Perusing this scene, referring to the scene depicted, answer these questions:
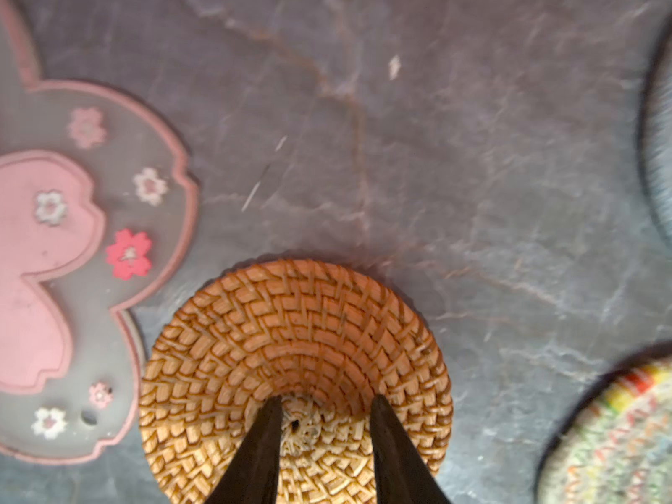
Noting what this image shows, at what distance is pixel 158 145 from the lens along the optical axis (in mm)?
86

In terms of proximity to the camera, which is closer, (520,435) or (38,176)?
(38,176)

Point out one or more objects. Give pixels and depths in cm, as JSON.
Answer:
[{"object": "woven tan coaster", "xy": [296, 323], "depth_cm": 9.1}, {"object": "pink flower coaster", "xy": [4, 245], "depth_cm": 8.6}]

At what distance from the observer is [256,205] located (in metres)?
0.091

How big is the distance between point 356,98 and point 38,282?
0.379 ft

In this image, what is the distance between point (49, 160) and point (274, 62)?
0.074 metres

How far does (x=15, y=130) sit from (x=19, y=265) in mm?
39

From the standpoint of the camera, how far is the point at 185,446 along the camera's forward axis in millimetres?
93

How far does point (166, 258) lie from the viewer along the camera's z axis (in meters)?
0.091

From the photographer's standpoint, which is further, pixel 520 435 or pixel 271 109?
pixel 520 435

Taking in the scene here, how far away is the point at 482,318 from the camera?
10.3cm

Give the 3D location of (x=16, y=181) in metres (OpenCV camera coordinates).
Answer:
(-0.098, -0.020, 0.083)

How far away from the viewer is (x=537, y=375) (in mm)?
108

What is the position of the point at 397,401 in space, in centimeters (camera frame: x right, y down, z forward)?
(2.0, 4.6, 9.6)

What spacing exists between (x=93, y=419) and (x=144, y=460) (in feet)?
0.075

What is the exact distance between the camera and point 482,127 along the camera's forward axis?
92 millimetres

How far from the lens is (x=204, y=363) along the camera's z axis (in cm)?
9.1
